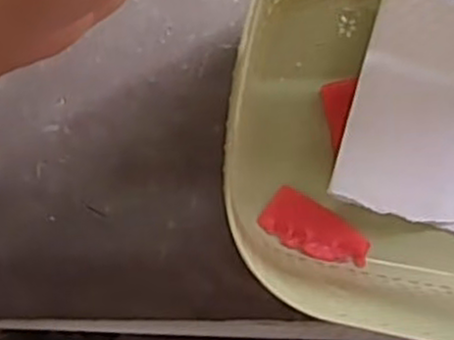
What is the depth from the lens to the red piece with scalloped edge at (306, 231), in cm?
26.7
